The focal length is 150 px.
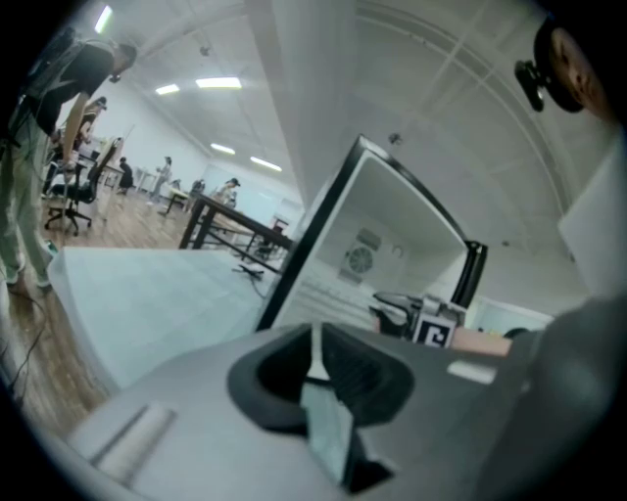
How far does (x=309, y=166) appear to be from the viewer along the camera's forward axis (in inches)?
93.32

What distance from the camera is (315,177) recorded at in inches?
107.49

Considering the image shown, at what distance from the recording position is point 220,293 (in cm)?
42.7

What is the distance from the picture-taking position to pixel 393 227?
0.413m

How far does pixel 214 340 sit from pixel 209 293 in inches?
7.53

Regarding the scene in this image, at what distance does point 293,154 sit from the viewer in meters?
2.000

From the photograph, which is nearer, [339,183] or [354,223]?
[339,183]

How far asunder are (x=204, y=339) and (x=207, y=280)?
0.271 meters

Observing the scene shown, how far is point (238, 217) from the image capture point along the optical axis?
3.122ft

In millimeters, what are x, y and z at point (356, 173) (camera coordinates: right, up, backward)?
(66, 124, -218)

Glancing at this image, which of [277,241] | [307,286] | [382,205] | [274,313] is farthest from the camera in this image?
[277,241]

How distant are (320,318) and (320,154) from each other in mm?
2409

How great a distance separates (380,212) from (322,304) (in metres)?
0.321

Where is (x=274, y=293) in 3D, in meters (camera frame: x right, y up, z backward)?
(-0.060, -0.064, -0.211)

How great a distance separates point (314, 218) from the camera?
0.212 meters

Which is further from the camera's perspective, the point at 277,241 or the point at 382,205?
the point at 277,241

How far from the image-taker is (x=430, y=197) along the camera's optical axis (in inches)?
9.91
